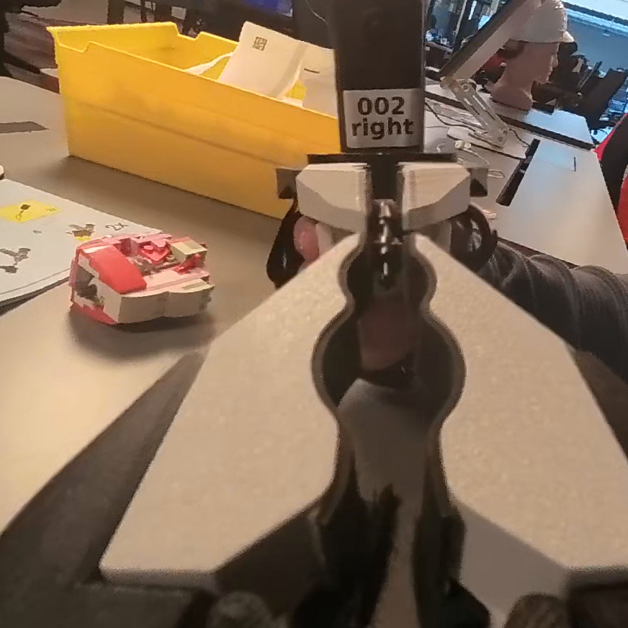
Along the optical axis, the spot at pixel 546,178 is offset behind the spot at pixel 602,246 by 0.326 m.
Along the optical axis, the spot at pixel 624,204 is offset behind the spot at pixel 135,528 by 3.188 m.
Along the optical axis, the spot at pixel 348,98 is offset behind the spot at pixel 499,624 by 0.209 m.
